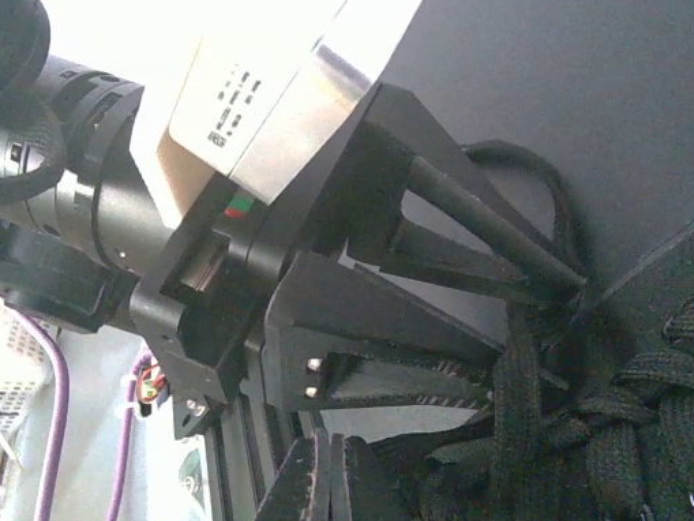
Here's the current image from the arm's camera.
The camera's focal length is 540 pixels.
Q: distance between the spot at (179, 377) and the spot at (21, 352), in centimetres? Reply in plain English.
Straight-line distance, the spot at (179, 377) to the spot at (21, 352): 61.1 cm.
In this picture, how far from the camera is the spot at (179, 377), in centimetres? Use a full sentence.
The distance between the lens and the spot at (179, 377) is 14.1 cm.
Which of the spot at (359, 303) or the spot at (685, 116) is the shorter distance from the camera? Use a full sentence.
The nearer to the camera, of the spot at (359, 303) and the spot at (685, 116), is the spot at (359, 303).
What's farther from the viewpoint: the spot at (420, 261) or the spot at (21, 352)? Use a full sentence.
For the spot at (420, 261) versus the spot at (21, 352), the deeper object is the spot at (21, 352).
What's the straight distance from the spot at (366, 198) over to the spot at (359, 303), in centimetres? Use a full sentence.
As the crow flies, the spot at (366, 198) to the spot at (359, 303) is 5.2 cm.
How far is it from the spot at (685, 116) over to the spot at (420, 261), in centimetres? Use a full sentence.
In the real scene, the spot at (685, 116) and the spot at (420, 261) are separated by 9.9 cm, point to point.
